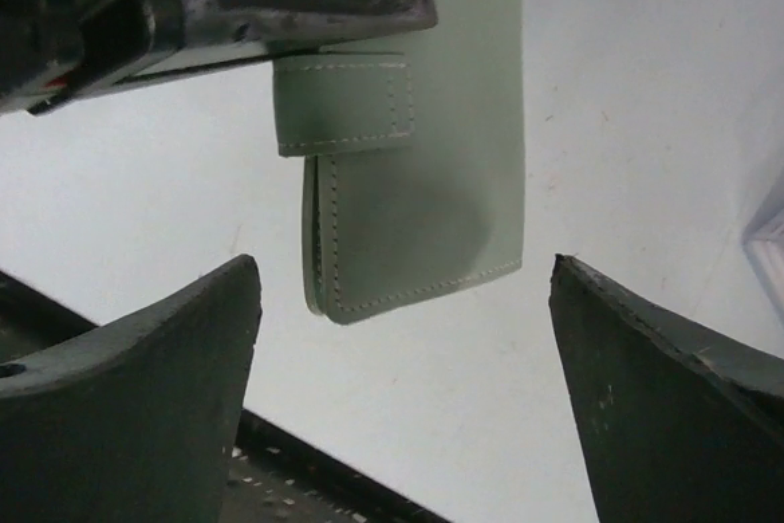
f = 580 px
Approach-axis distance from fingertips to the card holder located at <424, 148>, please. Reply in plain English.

In the pointing direction, the distance still to close between the jaws and the card holder located at <424, 148> is 0.02 m.

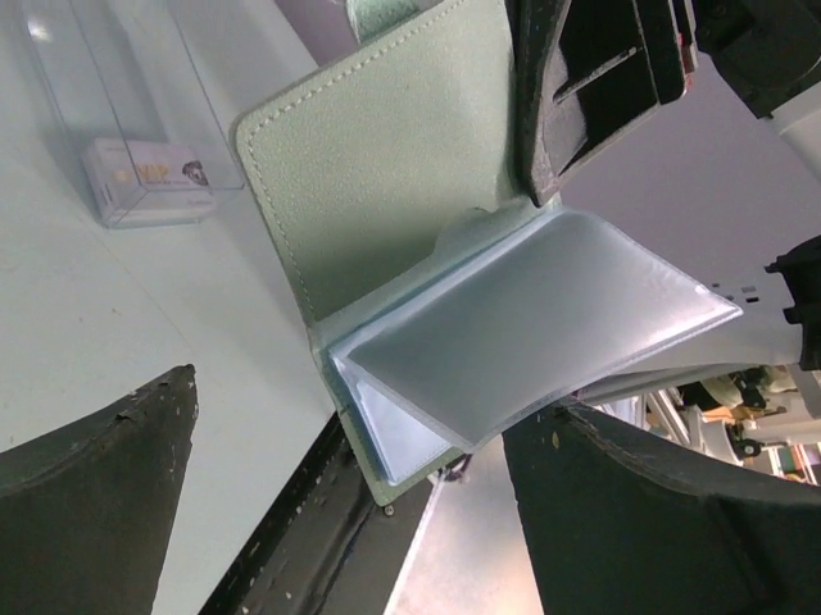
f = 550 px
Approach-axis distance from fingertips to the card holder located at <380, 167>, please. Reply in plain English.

In the pointing direction, the distance still to close between the jaws and the card holder located at <380, 167> is 0.03 m.

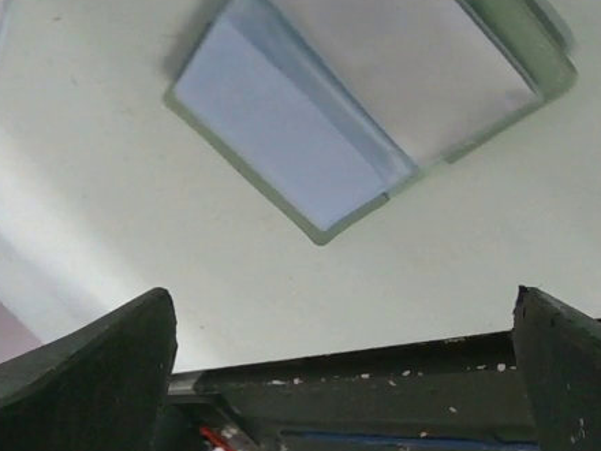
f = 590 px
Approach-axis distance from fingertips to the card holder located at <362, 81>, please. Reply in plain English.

In the pointing direction, the distance still to close between the jaws and the card holder located at <362, 81> is 0.10 m.

